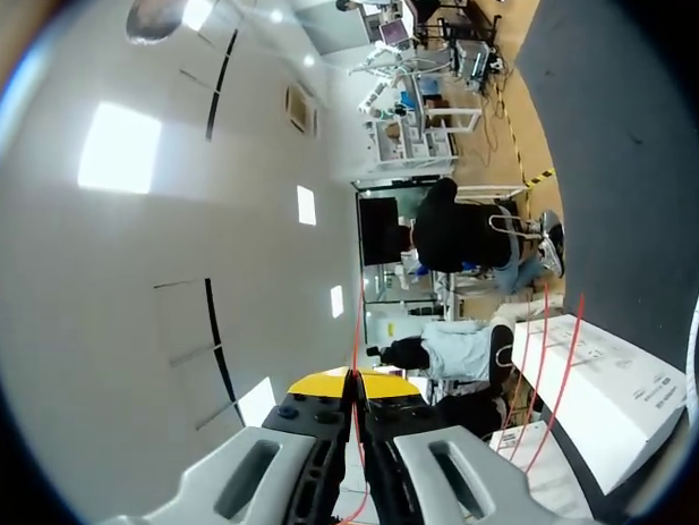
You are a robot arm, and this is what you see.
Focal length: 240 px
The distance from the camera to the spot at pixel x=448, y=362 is 105 centimeters.
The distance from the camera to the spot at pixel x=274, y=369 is 260 centimeters.
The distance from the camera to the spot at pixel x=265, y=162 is 264 centimeters.
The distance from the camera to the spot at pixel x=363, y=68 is 199 centimeters.
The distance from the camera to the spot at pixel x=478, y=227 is 120 centimeters.
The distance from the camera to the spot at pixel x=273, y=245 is 283 centimeters.
